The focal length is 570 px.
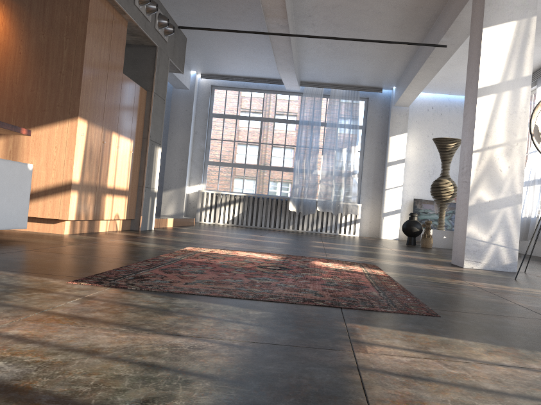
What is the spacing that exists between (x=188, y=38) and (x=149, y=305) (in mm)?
10651

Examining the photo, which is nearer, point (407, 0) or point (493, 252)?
point (493, 252)

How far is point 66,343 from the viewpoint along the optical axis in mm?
1654

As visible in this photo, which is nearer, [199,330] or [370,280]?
[199,330]

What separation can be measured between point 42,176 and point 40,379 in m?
5.27

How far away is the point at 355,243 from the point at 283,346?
27.6 feet

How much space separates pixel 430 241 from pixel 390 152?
14.1 feet

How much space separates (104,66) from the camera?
6755 mm

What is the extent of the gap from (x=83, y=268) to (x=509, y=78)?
503cm

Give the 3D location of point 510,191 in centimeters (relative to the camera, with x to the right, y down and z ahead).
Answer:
(267, -12, 618)

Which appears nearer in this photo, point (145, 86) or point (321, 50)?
point (145, 86)

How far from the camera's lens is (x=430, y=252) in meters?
9.32

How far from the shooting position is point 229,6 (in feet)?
32.8

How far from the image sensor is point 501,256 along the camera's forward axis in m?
6.17

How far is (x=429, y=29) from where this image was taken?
10.1 metres

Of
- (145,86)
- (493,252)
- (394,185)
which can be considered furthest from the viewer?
(394,185)

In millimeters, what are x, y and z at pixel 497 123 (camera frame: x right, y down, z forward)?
(2533, -885, 6216)

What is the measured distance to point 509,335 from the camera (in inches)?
91.1

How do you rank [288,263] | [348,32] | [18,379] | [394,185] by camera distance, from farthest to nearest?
[394,185], [348,32], [288,263], [18,379]

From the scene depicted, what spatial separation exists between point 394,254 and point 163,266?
456cm

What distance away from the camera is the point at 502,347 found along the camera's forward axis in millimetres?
2071

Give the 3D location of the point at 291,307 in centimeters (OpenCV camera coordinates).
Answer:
(10, 48, 260)

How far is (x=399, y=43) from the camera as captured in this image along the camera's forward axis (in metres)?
9.12
